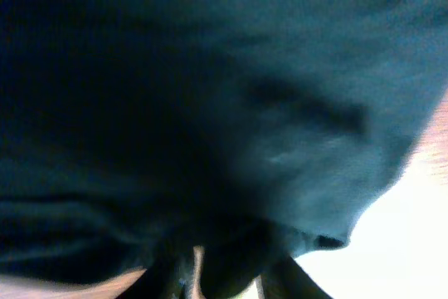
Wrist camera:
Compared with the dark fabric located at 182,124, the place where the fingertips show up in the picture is lower.
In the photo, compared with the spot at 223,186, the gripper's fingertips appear lower.
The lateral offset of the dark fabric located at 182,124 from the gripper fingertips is 12mm left.
